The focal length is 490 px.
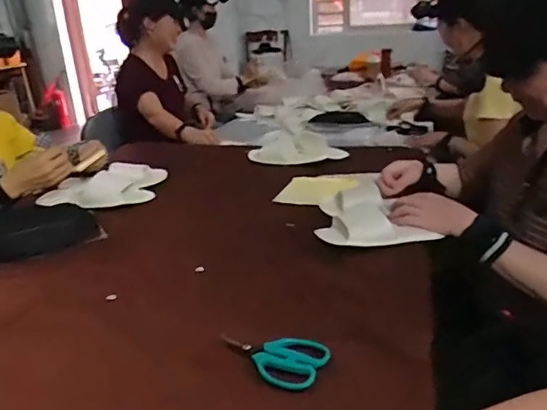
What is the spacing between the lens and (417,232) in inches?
35.30

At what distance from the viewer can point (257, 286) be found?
0.767 meters

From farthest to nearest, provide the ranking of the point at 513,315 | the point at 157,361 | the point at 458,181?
1. the point at 458,181
2. the point at 513,315
3. the point at 157,361

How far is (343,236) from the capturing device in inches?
33.84

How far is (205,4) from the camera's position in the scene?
8.209 ft

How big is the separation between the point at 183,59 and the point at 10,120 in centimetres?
136.0

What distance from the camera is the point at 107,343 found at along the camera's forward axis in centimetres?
65.9

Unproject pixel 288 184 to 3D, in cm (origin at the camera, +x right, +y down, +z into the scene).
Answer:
(3.6, -5.0, 118.1)

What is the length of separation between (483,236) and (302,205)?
1.166 ft

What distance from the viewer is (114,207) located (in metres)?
1.090

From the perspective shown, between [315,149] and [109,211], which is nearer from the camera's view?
[109,211]

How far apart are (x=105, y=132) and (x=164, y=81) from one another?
344 mm

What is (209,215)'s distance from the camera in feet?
3.524

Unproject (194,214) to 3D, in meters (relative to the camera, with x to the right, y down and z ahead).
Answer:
(-0.174, 0.020, 1.087)

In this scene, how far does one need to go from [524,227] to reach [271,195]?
0.526m

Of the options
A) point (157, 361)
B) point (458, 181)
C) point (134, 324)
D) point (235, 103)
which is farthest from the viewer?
point (235, 103)

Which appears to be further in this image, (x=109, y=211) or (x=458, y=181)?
(x=458, y=181)

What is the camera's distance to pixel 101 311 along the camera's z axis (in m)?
0.728

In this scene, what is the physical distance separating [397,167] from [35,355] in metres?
0.736

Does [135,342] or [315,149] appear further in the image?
[315,149]

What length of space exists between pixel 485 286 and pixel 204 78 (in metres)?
1.991

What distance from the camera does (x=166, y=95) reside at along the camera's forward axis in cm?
220.2

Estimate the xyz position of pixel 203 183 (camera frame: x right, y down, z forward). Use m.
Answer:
(-0.177, -0.054, 1.247)
